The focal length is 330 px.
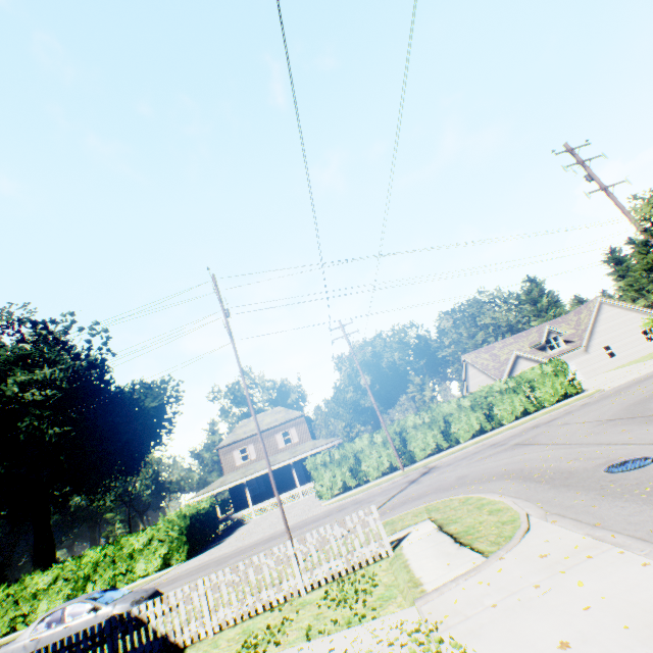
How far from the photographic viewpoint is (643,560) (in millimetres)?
4719

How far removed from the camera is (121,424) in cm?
4953

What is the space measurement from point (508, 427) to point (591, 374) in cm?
2043

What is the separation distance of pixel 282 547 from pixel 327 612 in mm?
2302

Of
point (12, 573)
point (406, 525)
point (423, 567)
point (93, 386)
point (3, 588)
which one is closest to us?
point (423, 567)

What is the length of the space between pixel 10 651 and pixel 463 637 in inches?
598

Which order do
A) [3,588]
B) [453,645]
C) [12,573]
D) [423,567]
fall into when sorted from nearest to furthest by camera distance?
[453,645], [423,567], [3,588], [12,573]

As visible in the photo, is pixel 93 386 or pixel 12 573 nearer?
pixel 93 386

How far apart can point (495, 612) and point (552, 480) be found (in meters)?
6.22

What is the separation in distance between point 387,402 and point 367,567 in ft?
217

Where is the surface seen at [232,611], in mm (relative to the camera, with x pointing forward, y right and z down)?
(8477, -2450, 7404)

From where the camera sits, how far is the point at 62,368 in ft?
152

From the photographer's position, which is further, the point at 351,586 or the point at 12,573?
the point at 12,573

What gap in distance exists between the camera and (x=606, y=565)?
194 inches

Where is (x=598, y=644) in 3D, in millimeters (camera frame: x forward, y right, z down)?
(3662, 3050, 3565)

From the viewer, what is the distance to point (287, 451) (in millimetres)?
35906

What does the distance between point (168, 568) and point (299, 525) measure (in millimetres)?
10705

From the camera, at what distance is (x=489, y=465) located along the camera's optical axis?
47.1 ft

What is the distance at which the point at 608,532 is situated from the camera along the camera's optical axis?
19.0ft

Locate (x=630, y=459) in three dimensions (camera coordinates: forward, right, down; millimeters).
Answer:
(8711, 8098, 3552)

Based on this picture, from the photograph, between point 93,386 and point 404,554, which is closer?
point 404,554

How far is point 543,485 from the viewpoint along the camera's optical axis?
9469 mm

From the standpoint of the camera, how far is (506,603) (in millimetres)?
4977
